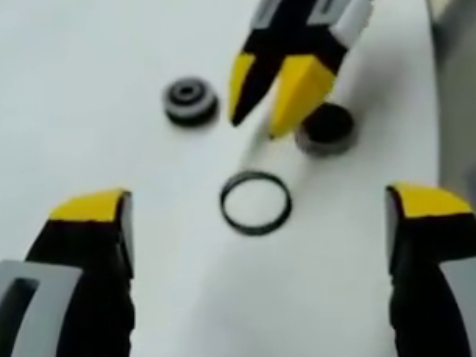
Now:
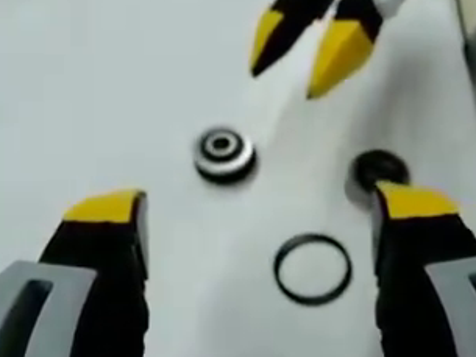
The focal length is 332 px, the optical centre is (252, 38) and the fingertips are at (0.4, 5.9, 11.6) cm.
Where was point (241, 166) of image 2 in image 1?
[203, 109]
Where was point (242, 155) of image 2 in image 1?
[204, 100]
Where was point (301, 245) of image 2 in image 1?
[247, 181]
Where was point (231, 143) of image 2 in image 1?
[195, 90]
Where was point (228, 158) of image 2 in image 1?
[192, 102]
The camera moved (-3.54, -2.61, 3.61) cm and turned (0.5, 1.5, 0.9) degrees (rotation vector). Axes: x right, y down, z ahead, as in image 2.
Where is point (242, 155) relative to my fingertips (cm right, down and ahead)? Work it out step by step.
In image 1: (204, 100)
Lens distortion: small
Corrected for the turn = (204, 100) rotated by (-0.5, -1.5, -0.9) degrees = (196, 104)
Disparity in y = 104 − 155 = -51 px
Pixels from centre = 104 − 38 = 66 px
Depth = (focal length × move down − pixels from centre × move ahead) ÷ disparity = (332 × (-2.61) − 66 × 3.61) ÷ (-51) = (-866.52 − 238.26) ÷ (-51) = -1104.78 ÷ (-51) = 21.7 cm
Right of the camera ≈ -0.7 cm
Down from the camera ≈ 8.0 cm
Offset = (right, down, depth) − fingertips = (-0.7, 8.0, 21.7) − (0.4, 5.9, 11.6) = (-1.1, 2.1, 10.1) cm
Between the fingers? no
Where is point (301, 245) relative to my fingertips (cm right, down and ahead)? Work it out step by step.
In image 1: (247, 181)
Lens distortion: too large to triangulate
Estimated depth ≈ 16.7 cm
Right of the camera ≈ 2.9 cm
Down from the camera ≈ 12.3 cm
Offset = (right, down, depth) − fingertips = (2.9, 12.3, 16.7) − (0.4, 5.9, 11.6) = (2.5, 6.4, 5.1) cm
Between the fingers? no
